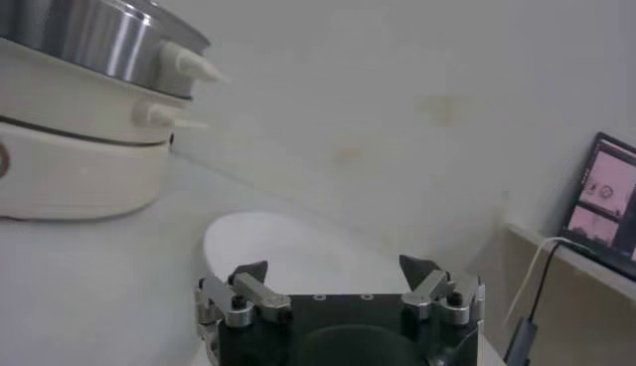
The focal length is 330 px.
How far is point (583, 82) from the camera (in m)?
0.71
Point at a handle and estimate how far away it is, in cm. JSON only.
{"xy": [182, 61], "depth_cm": 31.4}
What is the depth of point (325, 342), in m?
0.13
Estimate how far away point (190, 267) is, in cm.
34.0
